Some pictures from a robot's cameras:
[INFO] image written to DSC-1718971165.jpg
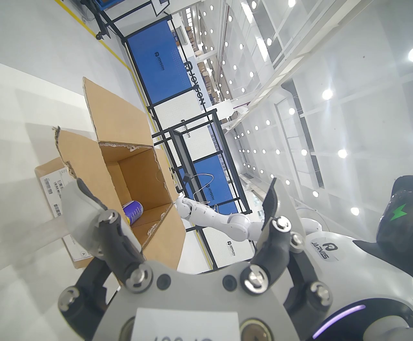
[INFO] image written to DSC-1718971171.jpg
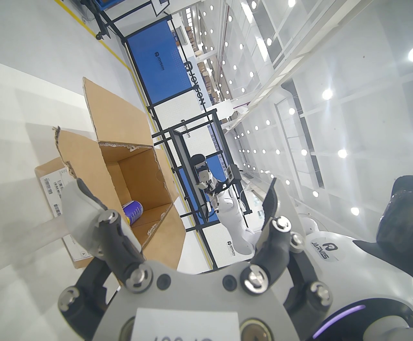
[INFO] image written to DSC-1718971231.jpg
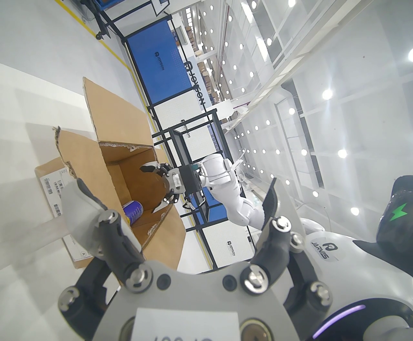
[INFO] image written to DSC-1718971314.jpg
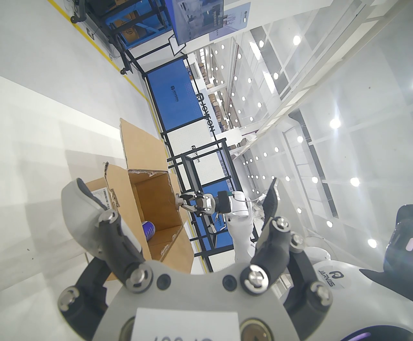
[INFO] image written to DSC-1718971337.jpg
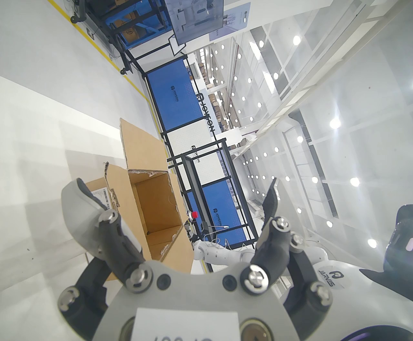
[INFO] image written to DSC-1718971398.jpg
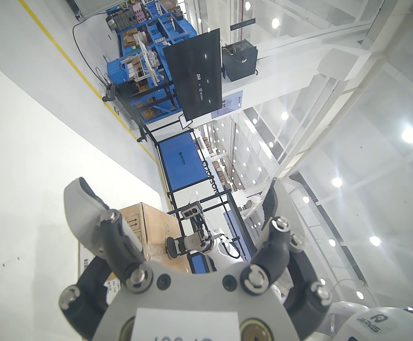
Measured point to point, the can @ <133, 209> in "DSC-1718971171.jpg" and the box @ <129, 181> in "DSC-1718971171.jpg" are 0.15 metres apart.
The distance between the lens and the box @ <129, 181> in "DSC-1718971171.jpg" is 0.59 metres.
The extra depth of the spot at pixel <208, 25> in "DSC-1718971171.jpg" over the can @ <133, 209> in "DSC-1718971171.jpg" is 3.95 metres.
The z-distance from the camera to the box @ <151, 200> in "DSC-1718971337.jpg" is 0.64 metres.
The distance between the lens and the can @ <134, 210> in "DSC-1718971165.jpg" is 0.48 metres.
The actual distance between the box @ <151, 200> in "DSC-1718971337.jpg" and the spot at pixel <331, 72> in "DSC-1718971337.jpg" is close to 5.08 metres.
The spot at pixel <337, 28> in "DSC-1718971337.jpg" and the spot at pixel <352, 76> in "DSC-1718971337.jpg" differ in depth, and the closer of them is the spot at pixel <337, 28> in "DSC-1718971337.jpg".
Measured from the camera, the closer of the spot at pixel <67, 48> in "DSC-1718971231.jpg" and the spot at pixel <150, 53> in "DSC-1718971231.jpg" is the spot at pixel <67, 48> in "DSC-1718971231.jpg".
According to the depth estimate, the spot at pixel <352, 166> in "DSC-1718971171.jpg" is 3.66 metres from the camera.
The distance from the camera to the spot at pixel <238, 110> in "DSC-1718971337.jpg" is 5.73 metres.
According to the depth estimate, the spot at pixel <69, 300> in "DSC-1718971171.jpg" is 0.06 metres from the camera.
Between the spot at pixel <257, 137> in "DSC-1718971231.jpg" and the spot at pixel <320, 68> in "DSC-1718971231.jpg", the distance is 2.93 metres.
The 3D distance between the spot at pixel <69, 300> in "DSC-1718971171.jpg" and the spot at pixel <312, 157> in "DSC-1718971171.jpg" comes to 5.87 metres.
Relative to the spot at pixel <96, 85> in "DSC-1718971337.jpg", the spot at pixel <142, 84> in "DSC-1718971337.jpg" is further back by 1.59 metres.
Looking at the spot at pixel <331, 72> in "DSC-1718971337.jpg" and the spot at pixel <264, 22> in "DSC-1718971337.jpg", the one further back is the spot at pixel <331, 72> in "DSC-1718971337.jpg".
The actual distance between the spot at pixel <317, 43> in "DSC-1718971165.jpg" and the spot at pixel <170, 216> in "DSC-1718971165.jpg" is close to 5.14 metres.
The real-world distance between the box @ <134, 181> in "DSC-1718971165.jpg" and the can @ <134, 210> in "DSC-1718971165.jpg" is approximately 0.14 metres.
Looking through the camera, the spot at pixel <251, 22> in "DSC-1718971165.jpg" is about 3.83 metres away.
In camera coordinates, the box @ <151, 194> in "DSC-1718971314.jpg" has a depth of 0.64 metres.
